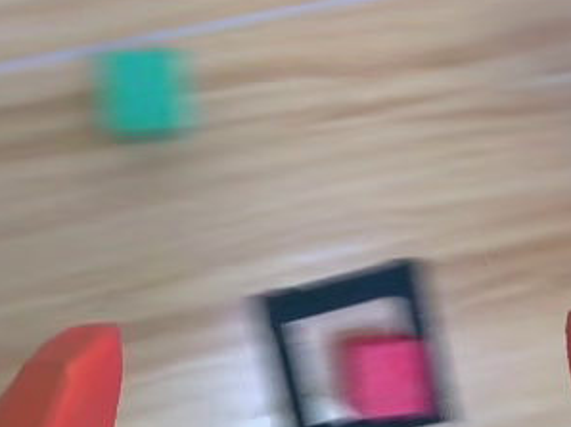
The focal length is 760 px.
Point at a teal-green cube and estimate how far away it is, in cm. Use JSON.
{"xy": [144, 104], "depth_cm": 37.6}
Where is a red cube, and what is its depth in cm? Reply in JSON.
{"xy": [384, 368], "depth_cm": 42.9}
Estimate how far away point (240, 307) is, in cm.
43.1
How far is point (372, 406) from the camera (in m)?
0.43
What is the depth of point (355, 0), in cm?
42.8
